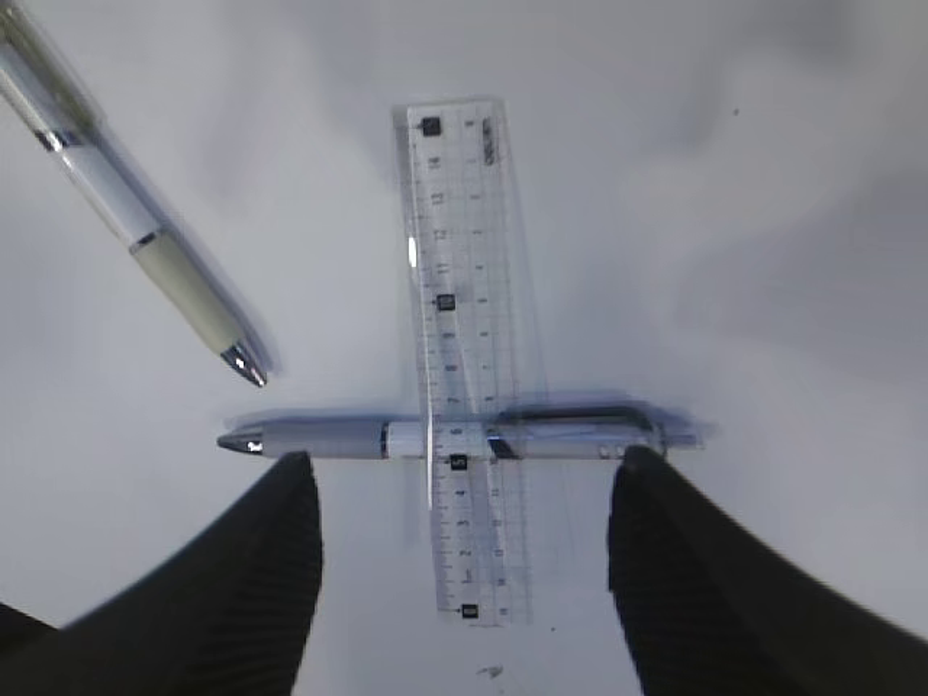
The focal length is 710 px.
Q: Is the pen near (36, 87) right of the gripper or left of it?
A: Left for the pen near (36, 87).
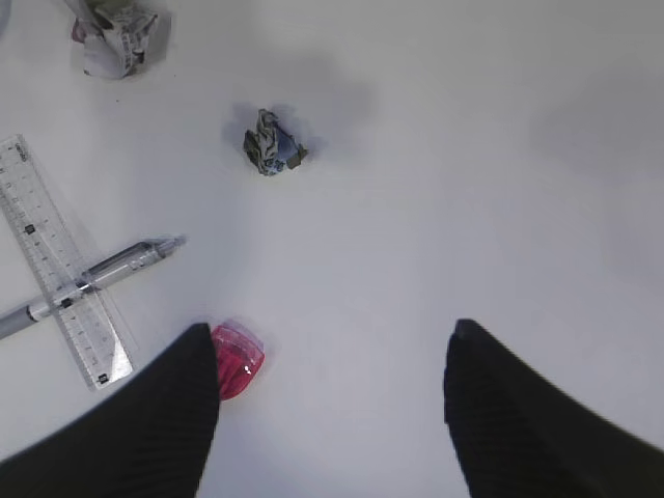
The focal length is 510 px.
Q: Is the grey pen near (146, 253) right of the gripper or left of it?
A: Left for the grey pen near (146, 253).
